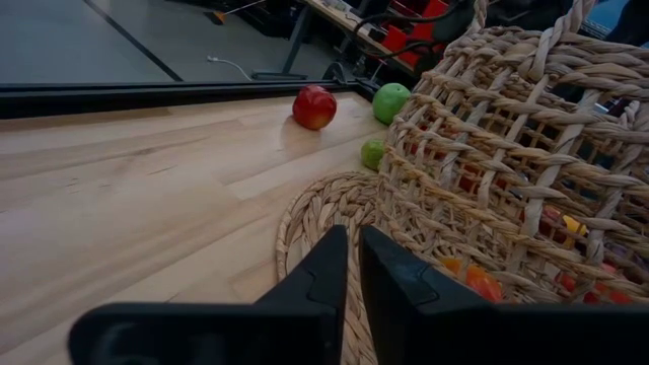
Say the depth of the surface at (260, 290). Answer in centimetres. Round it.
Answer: 24
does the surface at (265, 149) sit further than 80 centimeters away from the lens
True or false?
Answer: False.
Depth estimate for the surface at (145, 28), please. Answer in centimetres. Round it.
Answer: 287
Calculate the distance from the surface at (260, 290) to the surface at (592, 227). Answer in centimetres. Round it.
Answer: 20
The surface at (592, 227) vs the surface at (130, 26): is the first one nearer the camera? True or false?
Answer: True.
